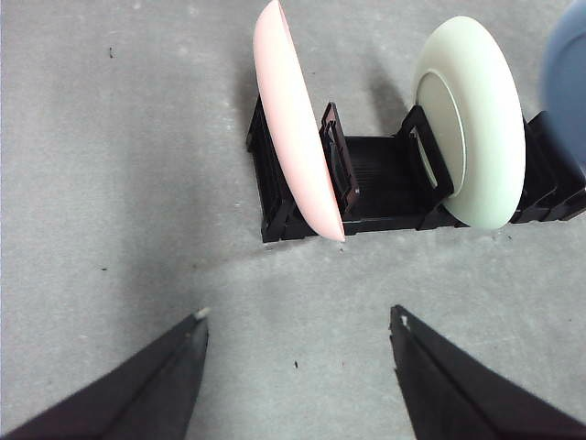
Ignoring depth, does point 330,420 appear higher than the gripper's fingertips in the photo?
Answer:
No
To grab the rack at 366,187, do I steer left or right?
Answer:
right
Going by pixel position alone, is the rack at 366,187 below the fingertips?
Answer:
No
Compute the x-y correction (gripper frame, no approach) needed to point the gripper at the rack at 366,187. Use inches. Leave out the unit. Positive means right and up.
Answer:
(2.8, -2.1)
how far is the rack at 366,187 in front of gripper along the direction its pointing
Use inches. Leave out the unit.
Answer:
13.1
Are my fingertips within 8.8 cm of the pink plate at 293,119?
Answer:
No
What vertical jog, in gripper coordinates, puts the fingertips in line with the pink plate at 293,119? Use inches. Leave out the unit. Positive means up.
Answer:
1.5
